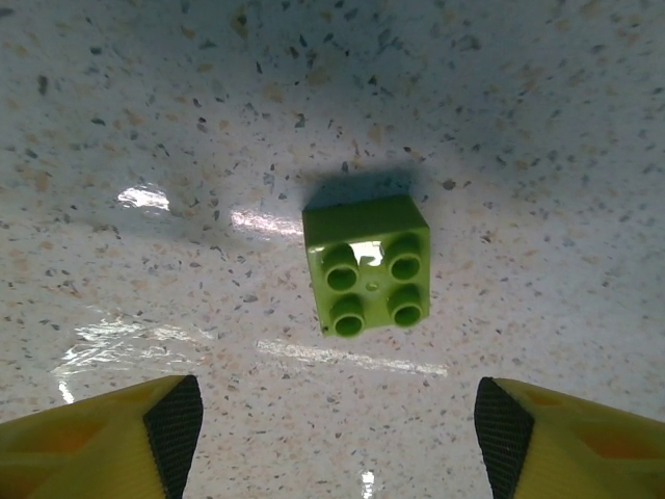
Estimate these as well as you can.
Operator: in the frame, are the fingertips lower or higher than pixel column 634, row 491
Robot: Higher.
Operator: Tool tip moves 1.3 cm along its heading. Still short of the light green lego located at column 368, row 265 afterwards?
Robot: Yes.
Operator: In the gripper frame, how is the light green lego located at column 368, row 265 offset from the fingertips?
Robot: Right: 0.7 cm, up: 2.2 cm, forward: 2.3 cm.
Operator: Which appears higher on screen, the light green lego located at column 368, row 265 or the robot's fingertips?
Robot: The light green lego located at column 368, row 265.
